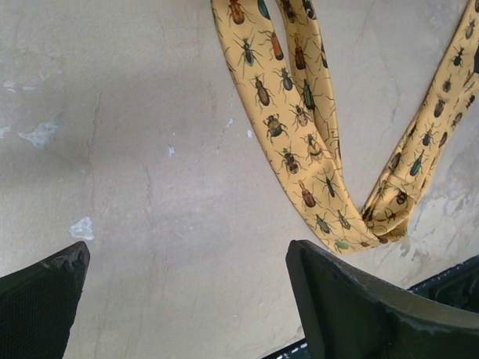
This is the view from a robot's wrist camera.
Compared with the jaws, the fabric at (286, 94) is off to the right.
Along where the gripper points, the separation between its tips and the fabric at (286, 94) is 16 centimetres.
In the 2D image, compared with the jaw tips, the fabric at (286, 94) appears higher.
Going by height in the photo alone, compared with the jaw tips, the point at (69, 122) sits higher.
